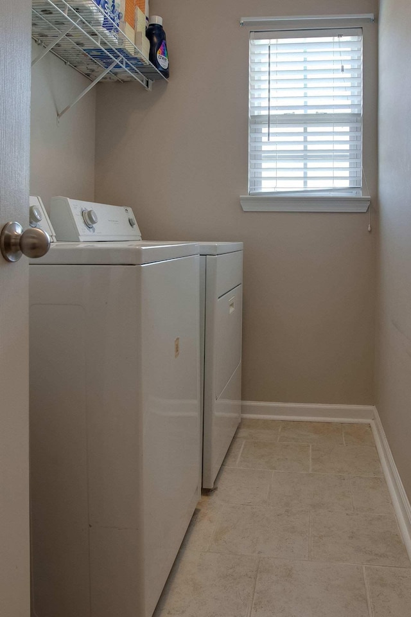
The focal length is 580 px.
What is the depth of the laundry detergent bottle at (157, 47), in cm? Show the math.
Opposite edges: (157, 15), (165, 78)
True size ≈ 29.5 cm
Apparent size = sqrt((165 - 157)^2 + (78 - 15)^2) = 64 px
Depth = focal length * true size / apparent size = 580 * 29.5 / 64 = 267.3 cm
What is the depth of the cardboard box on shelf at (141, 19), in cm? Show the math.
Opposite edges: (137, 6), (136, 32)
True size ≈ 11.6 cm
Apparent size = sqrt((137 - 136)^2 + (32 - 6)^2) = 26 px
Depth = focal length * true size / apparent size = 580 * 11.6 / 26 = 258.8 cm
